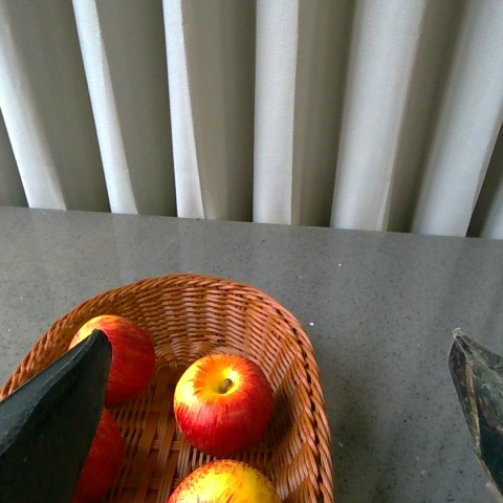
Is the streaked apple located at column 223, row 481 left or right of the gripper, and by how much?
left 1.7 centimeters
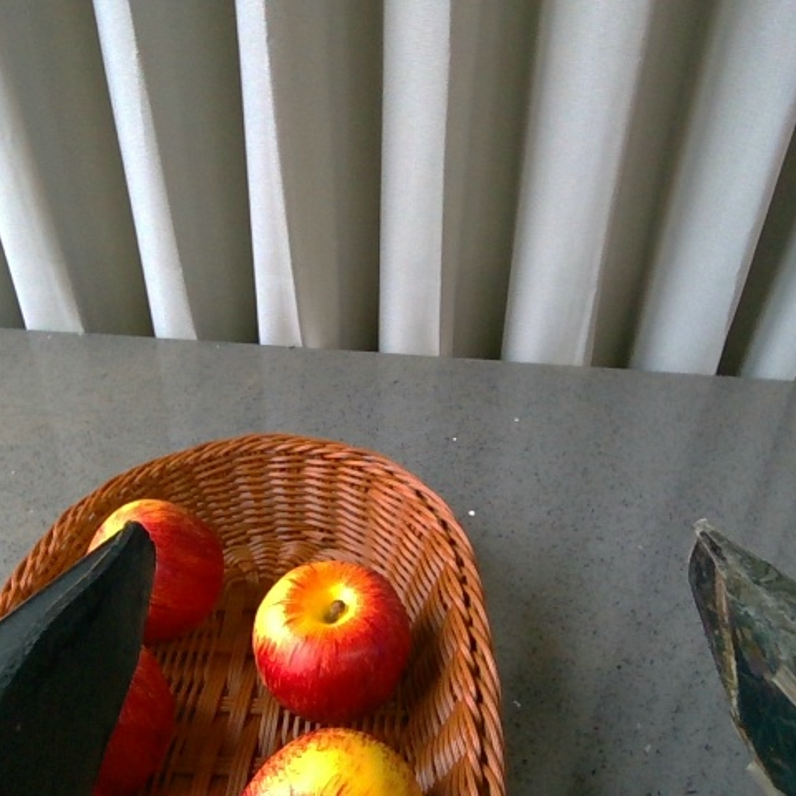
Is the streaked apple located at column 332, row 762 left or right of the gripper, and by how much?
left 1.7 centimeters
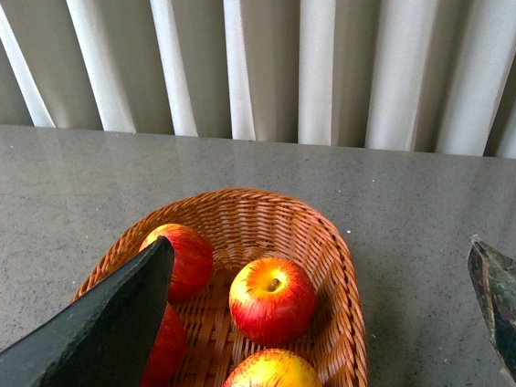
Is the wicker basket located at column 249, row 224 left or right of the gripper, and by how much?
left 5.0 centimeters
